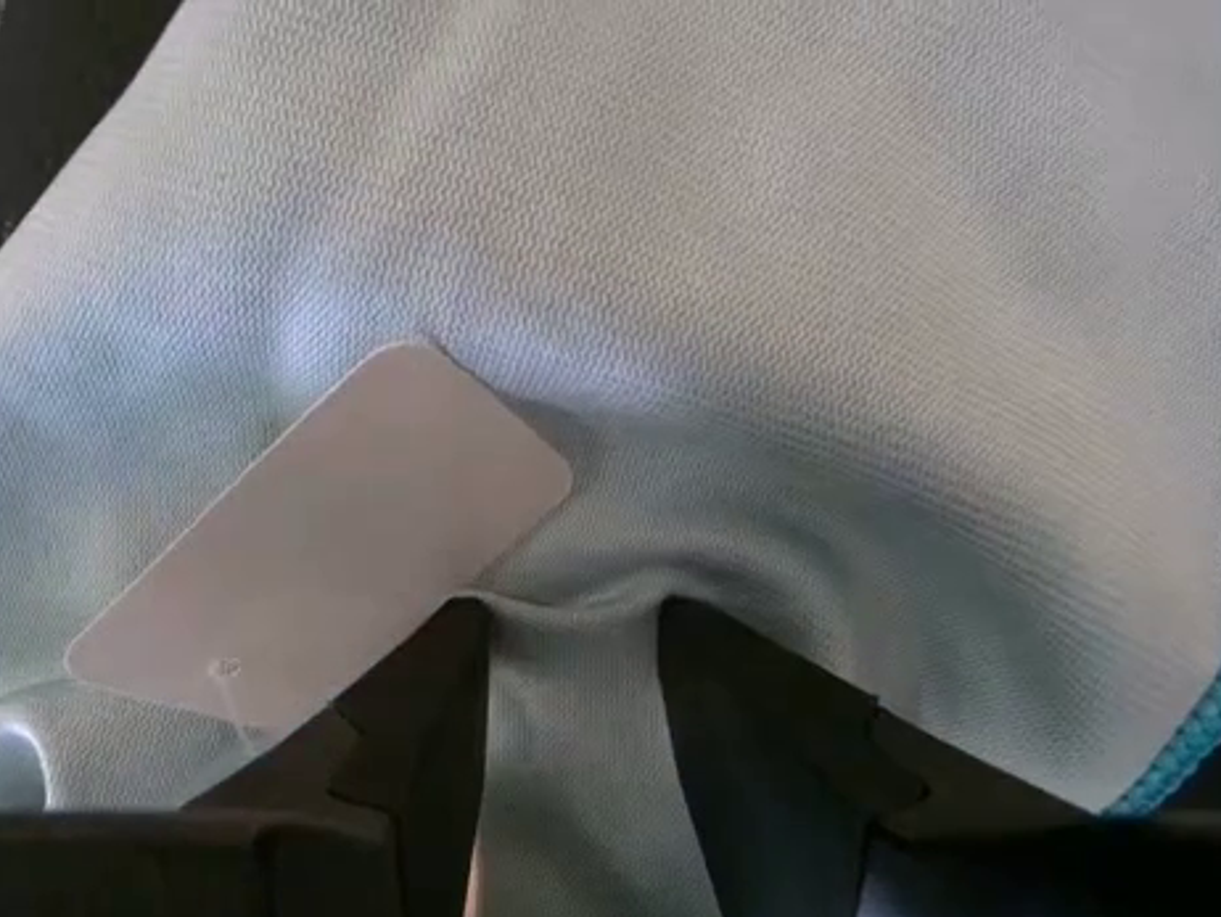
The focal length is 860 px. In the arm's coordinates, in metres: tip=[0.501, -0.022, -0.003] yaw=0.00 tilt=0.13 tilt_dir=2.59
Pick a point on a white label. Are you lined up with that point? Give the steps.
White label: at (408, 476)
Where the gripper would land: (580, 633)
Error right in the picture ≈ -0.020 m
Error up in the picture ≈ 0.021 m
Picture right, in the arm's axes = (cos(yaw), sin(yaw)) = (cos(0.00), sin(0.00)) = (1.000, 0.000)
Picture up, in the arm's axes = (-sin(yaw), cos(yaw)) = (0.000, 1.000)
Move = error right × picture right + error up × picture up = -0.020 × (1.000, 0.000) + 0.021 × (0.000, 1.000) = (-0.020, 0.021) m
New position = tip + move = (0.501, -0.022) + (-0.020, 0.021) = (0.481, -0.001) m
Distance to move = √((-0.020)² + 0.021²) = 0.029 m
Lined up (within 0.02 m)? 0.029 ≥ 0.02, so no
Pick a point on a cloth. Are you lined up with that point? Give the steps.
Cloth: at (873, 262)
Where the gripper would land: (580, 633)
Error right in the picture ≈ 0.029 m
Error up in the picture ≈ 0.046 m
Picture right, in the arm's axes = (cos(yaw), sin(yaw)) = (cos(0.00), sin(0.00)) = (1.000, 0.000)
Picture up, in the arm's axes = (-sin(yaw), cos(yaw)) = (0.000, 1.000)
Move = error right × picture right + error up × picture up = 0.029 × (1.000, 0.000) + 0.046 × (0.000, 1.000) = (0.029, 0.046) m
New position = tip + move = (0.501, -0.022) + (0.029, 0.046) = (0.530, 0.024) m
Distance to move = √(0.029² + 0.046²) = 0.054 m
Lined up (within 0.02 m)? 0.054 ≥ 0.02, so no
